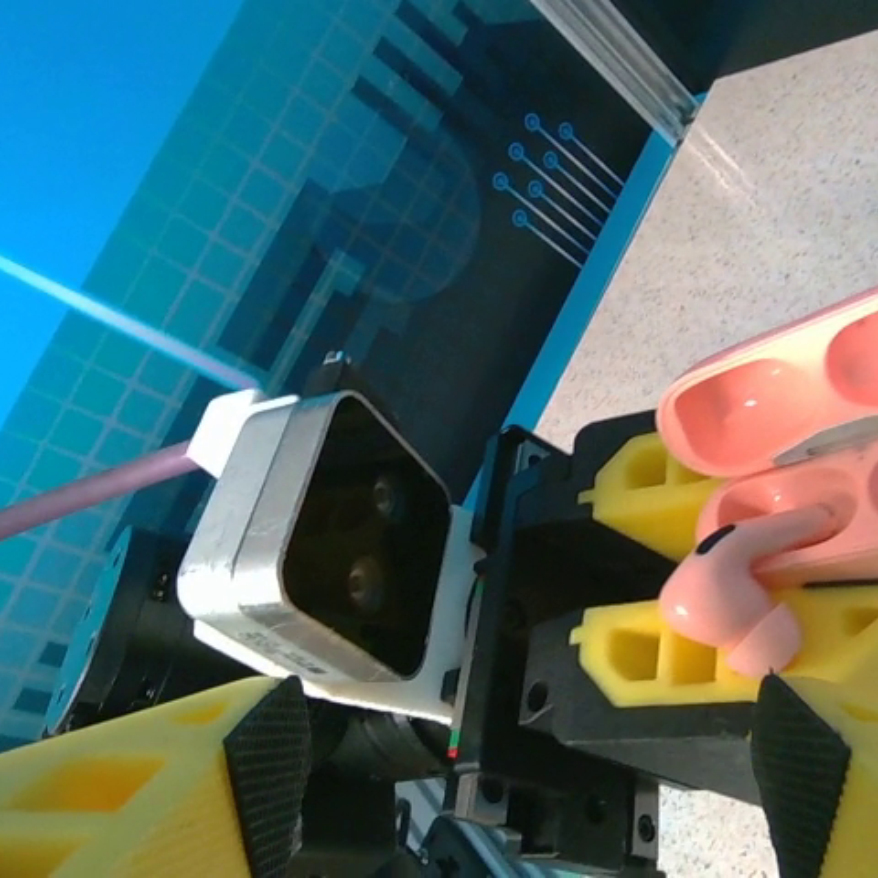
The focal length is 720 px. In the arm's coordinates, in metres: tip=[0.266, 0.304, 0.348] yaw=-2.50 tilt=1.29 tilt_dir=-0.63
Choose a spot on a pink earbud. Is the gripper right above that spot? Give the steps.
Pink earbud: pixel (712, 602)
Where the gripper would land: (706, 772)
Error right in the image ~ 0.015 m
Error up in the image ~ 0.020 m
Image right, in the arm's axes = (cos(yaw), sin(yaw)) = (cos(-2.50), sin(-2.50)) = (-0.801, -0.598)
Image up, in the arm's axes = (-sin(yaw), cos(yaw)) = (0.598, -0.801)
Move = error right * image right + error up * image up = 0.015 * (-0.801, -0.598) + 0.020 * (0.598, -0.801) = (0.000, -0.025) m
Target = tip + move = (0.266, 0.304) + (0.000, -0.025) = (0.266, 0.279) m
Distance to move = sqrt(0.000**2 + (-0.025)**2) = 0.025 m
Lined up (within 0.02 m)? 0.025 >= 0.02, so no
